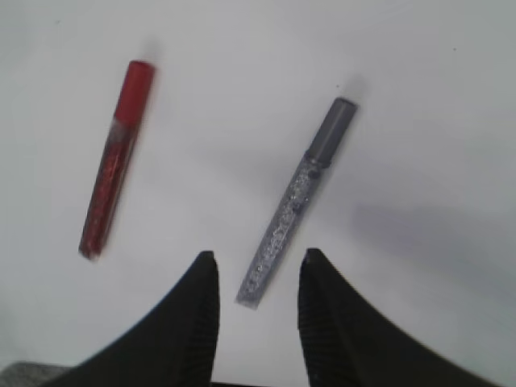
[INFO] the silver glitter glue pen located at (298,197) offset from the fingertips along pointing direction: 77 millimetres
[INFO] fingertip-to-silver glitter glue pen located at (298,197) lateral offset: right 23 millimetres
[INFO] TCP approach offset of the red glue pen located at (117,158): 113 millimetres
